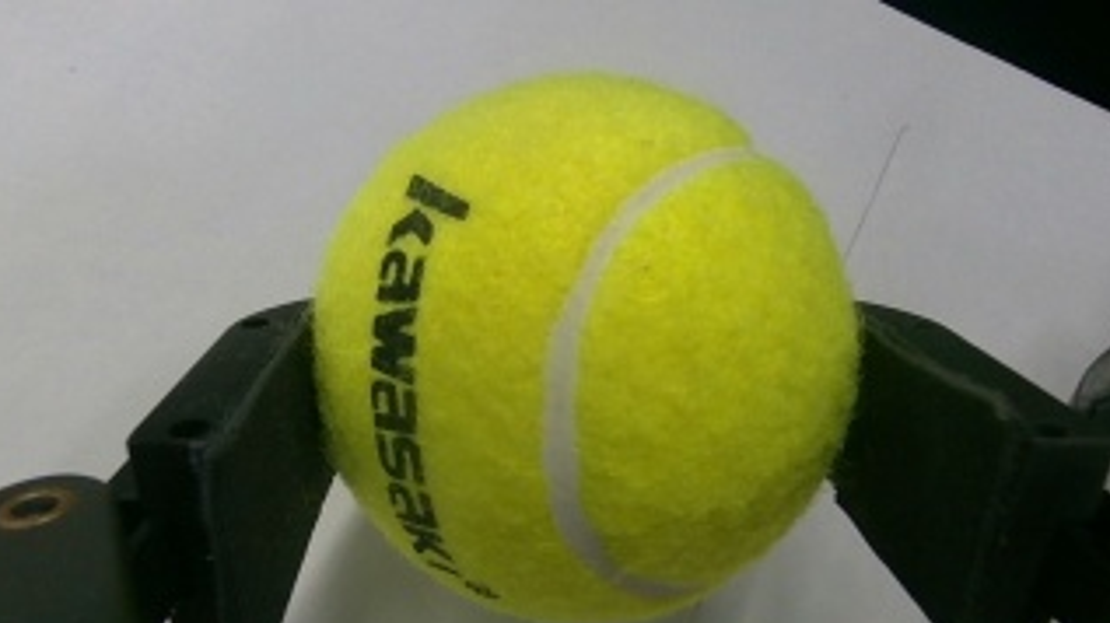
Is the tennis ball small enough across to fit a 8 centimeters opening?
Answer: yes
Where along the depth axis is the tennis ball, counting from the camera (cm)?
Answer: Its depth is about 6.4 centimeters.
